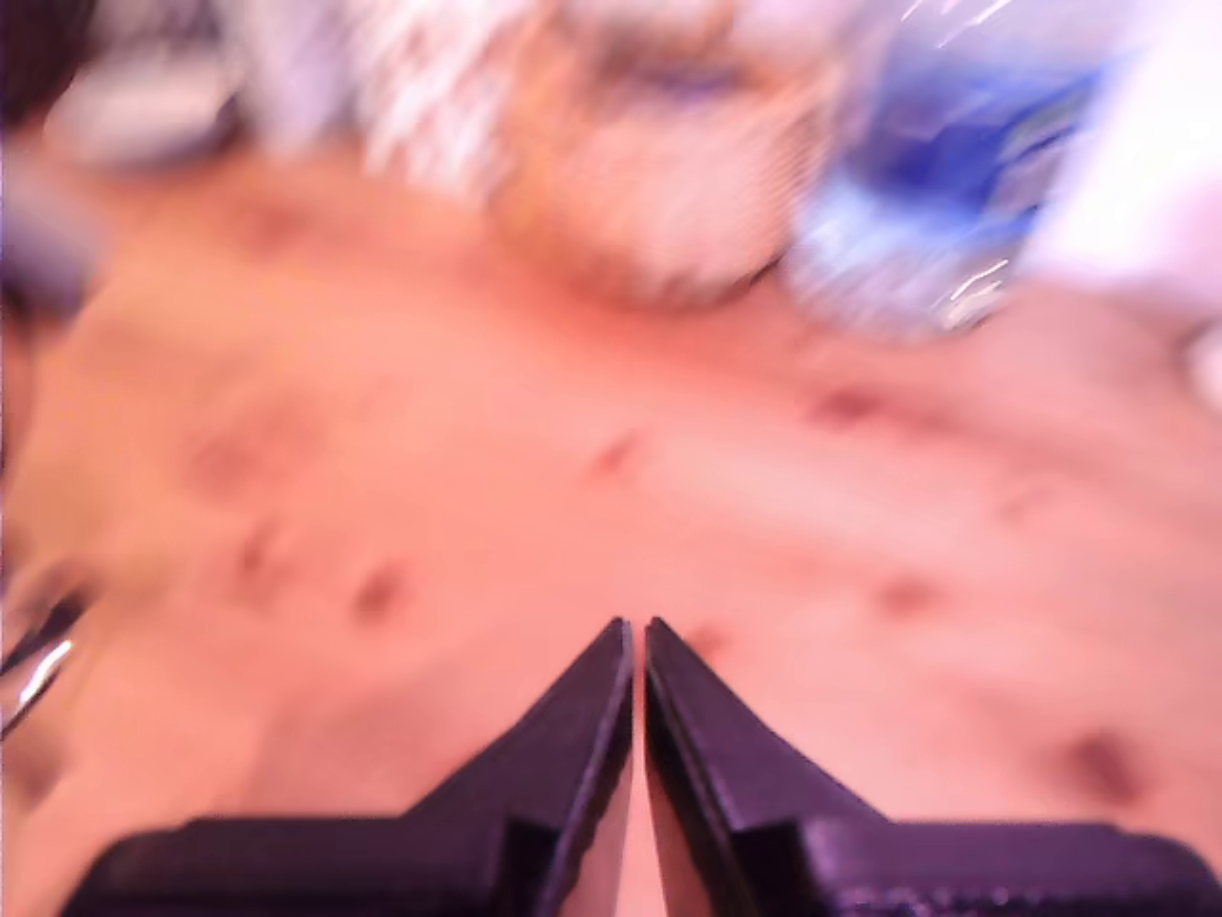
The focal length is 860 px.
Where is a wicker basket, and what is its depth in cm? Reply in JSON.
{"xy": [655, 182], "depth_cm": 51.2}
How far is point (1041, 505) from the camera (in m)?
0.479
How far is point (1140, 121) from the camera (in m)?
0.553
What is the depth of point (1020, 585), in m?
0.438
